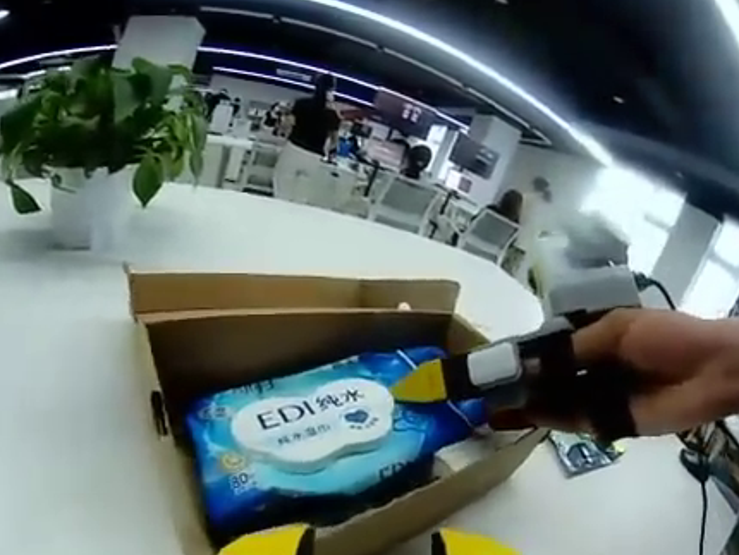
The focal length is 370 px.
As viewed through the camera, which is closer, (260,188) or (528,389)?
(528,389)

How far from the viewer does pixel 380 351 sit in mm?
318

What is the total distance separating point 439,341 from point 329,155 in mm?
2820

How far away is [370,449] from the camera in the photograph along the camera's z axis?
0.196m

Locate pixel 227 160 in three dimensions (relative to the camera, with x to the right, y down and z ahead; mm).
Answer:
(-1249, -1110, 2987)

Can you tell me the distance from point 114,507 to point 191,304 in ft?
0.721

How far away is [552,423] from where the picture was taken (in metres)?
0.201

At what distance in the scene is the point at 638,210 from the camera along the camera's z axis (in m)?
3.702

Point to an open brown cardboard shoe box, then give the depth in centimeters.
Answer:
(325,337), 27.7 centimeters

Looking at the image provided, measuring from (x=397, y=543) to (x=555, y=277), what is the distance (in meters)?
0.200

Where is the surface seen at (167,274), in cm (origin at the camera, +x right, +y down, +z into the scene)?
(-19.9, -1.3, 32.2)

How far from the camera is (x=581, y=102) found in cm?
351.4

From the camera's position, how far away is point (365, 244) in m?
0.847

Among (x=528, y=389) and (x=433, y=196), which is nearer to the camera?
(x=528, y=389)

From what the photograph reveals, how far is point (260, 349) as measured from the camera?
0.245 meters

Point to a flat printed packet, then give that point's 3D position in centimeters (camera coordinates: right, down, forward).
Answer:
(583, 454), at (26.8, 20.3, 34.9)

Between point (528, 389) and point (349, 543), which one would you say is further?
point (528, 389)

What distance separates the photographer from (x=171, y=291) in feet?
1.058

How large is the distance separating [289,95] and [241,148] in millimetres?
3192

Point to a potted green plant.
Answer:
(98,122)
